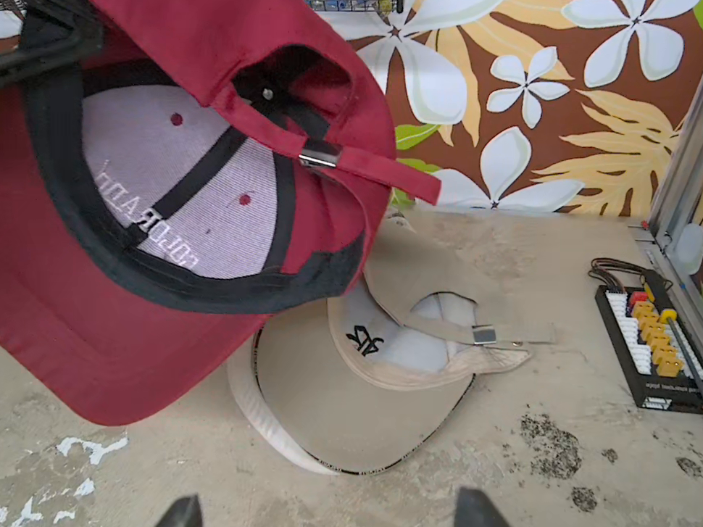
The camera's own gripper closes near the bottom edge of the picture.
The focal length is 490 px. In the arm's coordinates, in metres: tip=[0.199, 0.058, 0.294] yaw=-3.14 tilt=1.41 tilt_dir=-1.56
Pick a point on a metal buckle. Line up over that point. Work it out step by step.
Metal buckle: at (321, 153)
Where the gripper would land: below the image
Offset right in the image ≈ -0.006 m
Offset up in the image ≈ 0.196 m
Image right, in the arm's axes = (cos(yaw), sin(yaw)) = (cos(-3.14), sin(-3.14)) = (-1.000, -0.002)
Image up, in the arm's axes = (-sin(yaw), cos(yaw)) = (0.002, -1.000)
Move = offset right * image right + offset up * image up = -0.006 * (-1.000, -0.002) + 0.196 * (0.002, -1.000) = (0.006, -0.196) m
New position = tip + move = (0.199, 0.058) + (0.006, -0.196) = (0.205, -0.138) m
Length of the move = sqrt(0.006^2 + (-0.196)^2) = 0.196 m
Lined up before moving (within 0.02 m)? 0.196 >= 0.02, so no
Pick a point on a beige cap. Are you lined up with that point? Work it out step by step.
Beige cap: at (364, 383)
Where the gripper would land: below the image
Offset right in the image ≈ 0.018 m
Offset up in the image ≈ 0.239 m
Image right, in the arm's axes = (cos(yaw), sin(yaw)) = (cos(-3.14), sin(-3.14)) = (-1.000, -0.002)
Image up, in the arm's axes = (-sin(yaw), cos(yaw)) = (0.002, -1.000)
Move = offset right * image right + offset up * image up = 0.018 * (-1.000, -0.002) + 0.239 * (0.002, -1.000) = (-0.018, -0.239) m
New position = tip + move = (0.199, 0.058) + (-0.018, -0.239) = (0.181, -0.181) m
Length of the move = sqrt((-0.018)^2 + (-0.239)^2) = 0.240 m
Lined up (within 0.02 m)? 0.240 >= 0.02, so no
